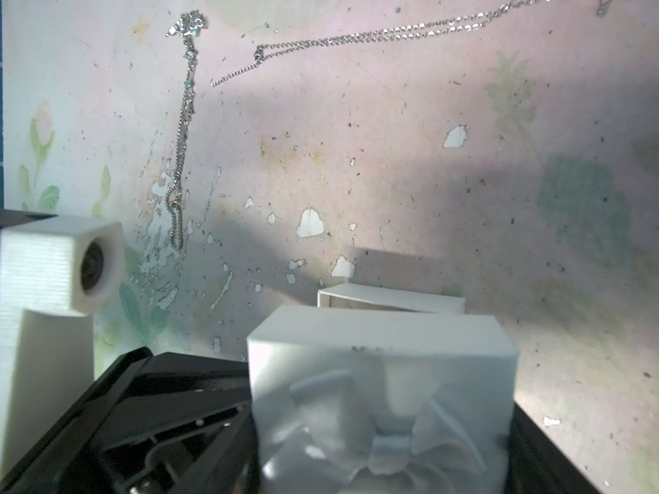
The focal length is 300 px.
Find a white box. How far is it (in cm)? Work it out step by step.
Pixel: (407, 415)
Endpoints: (253, 400), (513, 400)
Span in the image = 513 - 253 = 260 px
Real span: about 6.3 cm
Distance = focal length * real span / span in the image = 300 * 6.3 / 260 = 7.3 cm
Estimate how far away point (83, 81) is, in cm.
30.2
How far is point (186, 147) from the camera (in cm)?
24.2
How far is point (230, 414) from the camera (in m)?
0.122
